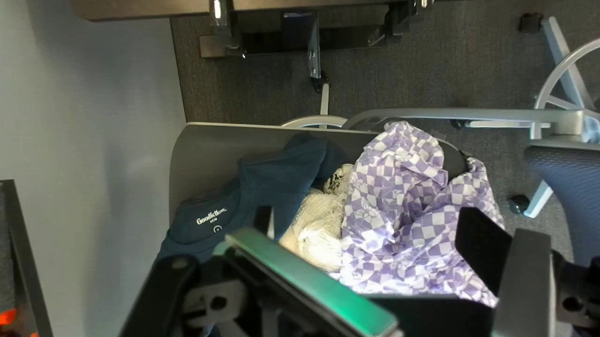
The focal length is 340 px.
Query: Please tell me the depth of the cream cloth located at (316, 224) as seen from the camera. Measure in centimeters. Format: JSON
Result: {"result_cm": 43.4}
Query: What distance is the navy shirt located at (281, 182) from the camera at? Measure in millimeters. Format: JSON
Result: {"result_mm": 420}
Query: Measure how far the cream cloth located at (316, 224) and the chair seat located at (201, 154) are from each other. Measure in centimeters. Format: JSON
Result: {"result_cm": 19.0}
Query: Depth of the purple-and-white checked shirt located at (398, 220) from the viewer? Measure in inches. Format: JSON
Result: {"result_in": 18.0}
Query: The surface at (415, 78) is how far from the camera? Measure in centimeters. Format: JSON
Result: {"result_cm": 123.0}
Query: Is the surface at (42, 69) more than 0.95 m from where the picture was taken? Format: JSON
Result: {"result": false}
